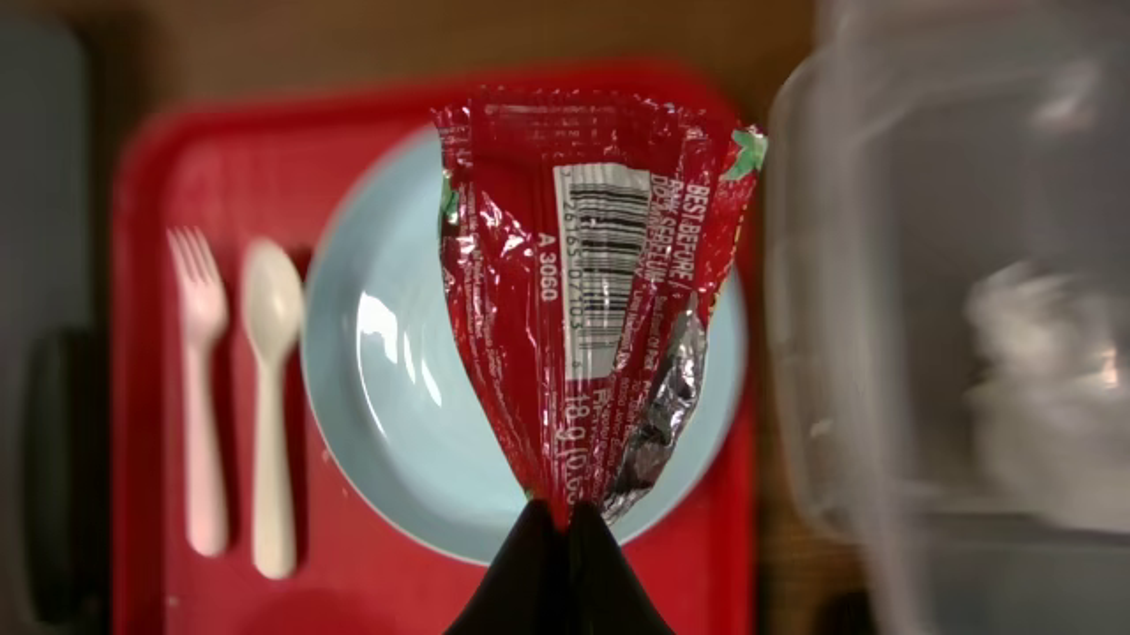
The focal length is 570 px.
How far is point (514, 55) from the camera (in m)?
0.268
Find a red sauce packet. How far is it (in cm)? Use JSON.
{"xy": [602, 179], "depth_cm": 10.3}
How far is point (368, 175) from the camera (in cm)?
28.0
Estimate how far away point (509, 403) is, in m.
0.097
